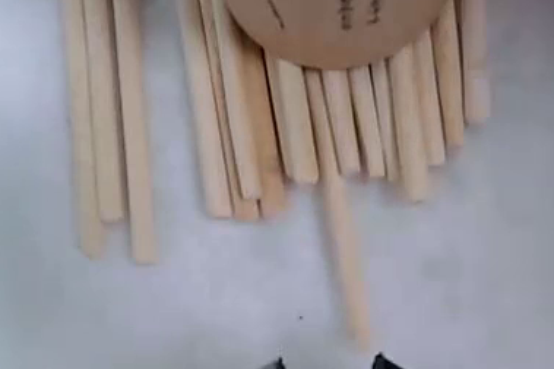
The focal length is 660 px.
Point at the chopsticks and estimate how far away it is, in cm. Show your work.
Position in the image: (293, 126)
Endpoints: (283, 61), (303, 183)
Apparent span = √((303 - 283)² + (183 - 61)²) = 124 px
Actual span ≈ 3.1 cm
Depth = focal length · actual span / apparent span = 660 · 3.1 / 124 = 16.5 cm
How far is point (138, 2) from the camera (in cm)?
18.4
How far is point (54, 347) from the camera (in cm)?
19.6
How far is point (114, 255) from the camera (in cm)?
19.3
